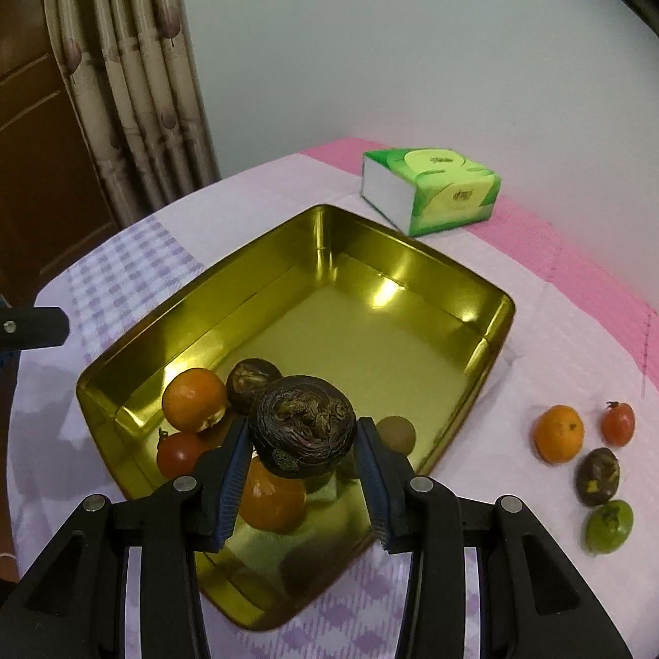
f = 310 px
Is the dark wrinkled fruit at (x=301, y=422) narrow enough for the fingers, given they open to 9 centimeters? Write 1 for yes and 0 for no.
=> 1
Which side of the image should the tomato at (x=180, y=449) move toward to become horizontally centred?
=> right
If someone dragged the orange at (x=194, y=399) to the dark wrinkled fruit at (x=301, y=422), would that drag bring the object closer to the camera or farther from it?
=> closer
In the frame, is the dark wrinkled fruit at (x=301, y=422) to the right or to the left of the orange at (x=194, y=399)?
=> right
